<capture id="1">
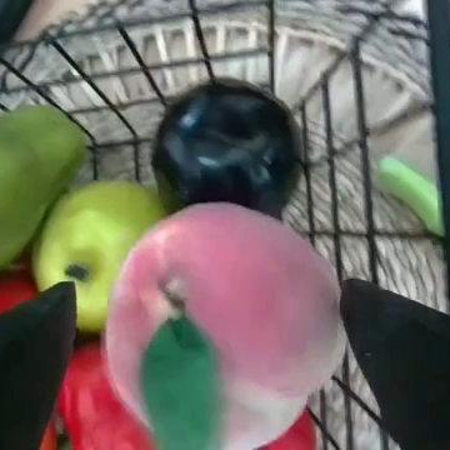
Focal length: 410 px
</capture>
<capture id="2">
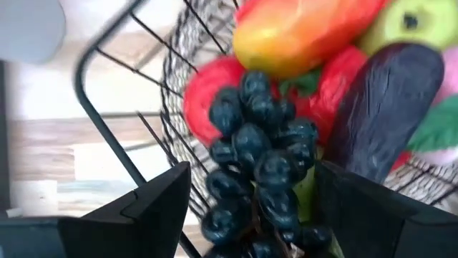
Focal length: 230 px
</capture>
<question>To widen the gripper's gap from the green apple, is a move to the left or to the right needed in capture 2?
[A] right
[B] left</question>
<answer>B</answer>
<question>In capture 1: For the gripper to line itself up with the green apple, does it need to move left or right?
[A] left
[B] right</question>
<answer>A</answer>
